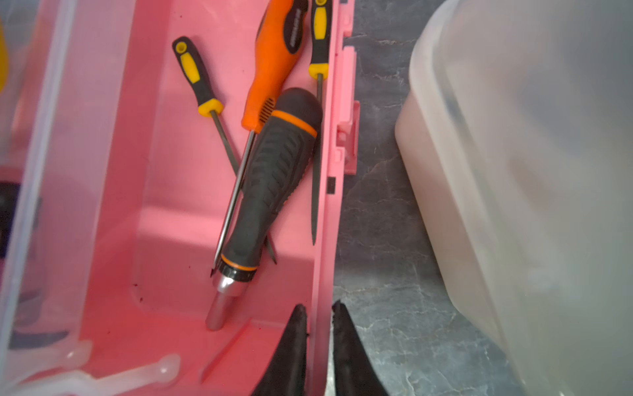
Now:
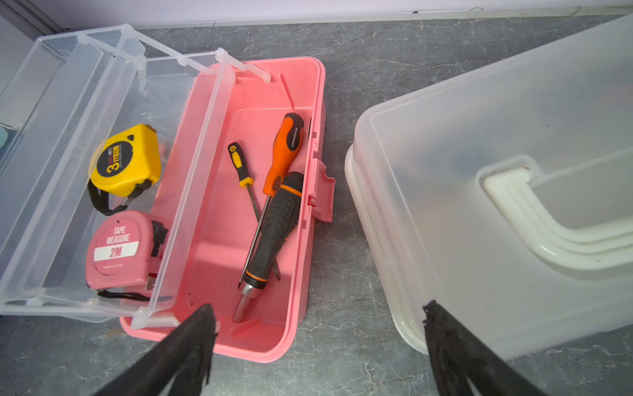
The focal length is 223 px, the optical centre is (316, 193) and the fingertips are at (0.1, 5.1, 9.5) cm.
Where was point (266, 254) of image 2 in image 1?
[254, 230]
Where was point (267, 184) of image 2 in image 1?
[249, 111]
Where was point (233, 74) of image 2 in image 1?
out of view
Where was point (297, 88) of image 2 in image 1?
out of view
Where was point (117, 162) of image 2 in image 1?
out of view
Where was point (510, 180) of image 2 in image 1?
out of view
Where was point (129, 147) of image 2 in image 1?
out of view
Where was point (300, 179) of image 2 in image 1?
[308, 101]
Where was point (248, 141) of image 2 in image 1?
[209, 37]
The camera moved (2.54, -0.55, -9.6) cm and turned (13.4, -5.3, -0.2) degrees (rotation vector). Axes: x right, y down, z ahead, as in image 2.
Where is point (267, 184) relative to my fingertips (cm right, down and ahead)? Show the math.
Same point in image 1: (249, 111)
Lens distortion: small, but non-square pixels can throw off triangulation
Depth ≈ 26.1 cm
Right of the camera = (x - centre x) · depth / focal length = (267 - 316) · 26.1 / 223 = -5.7 cm
Down from the camera = (y - centre y) · depth / focal length = (184 - 193) · 26.1 / 223 = -1.1 cm
From the fingertips = (right, down, depth) - fingertips = (-5.7, -1.1, 26.1) - (0.1, 5.1, 9.5) = (-5.8, -6.2, 16.6) cm
Between the fingers? no
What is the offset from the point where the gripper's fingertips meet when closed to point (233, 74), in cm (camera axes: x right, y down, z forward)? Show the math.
Same point in image 1: out of view, so can't triangulate
Depth ≈ 25.7 cm
Right of the camera ≈ -9.6 cm
Down from the camera ≈ -12.9 cm
From the fingertips = (right, down, depth) - fingertips = (-9.6, -12.9, 25.7) - (0.1, 5.1, 9.5) = (-9.7, -18.0, 16.2) cm
Between the fingers? no
